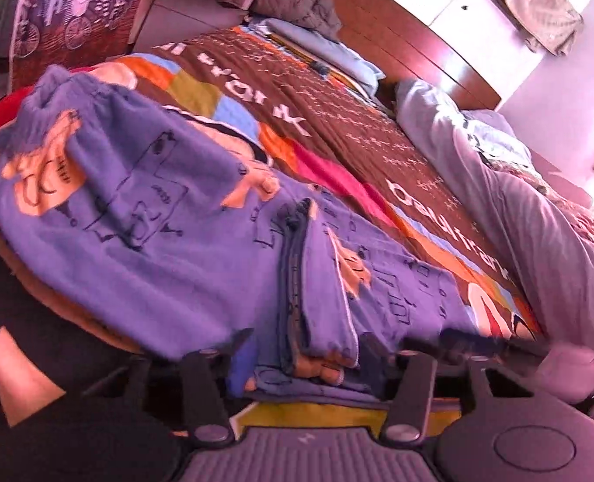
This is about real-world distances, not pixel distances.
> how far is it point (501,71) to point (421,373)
~2287 mm
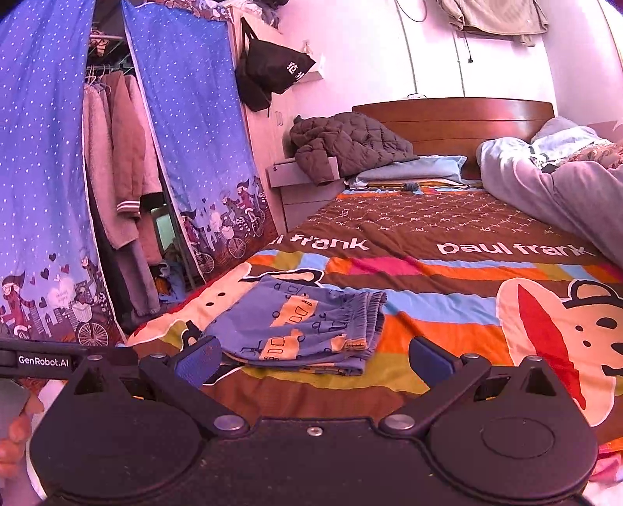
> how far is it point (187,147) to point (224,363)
~987 mm
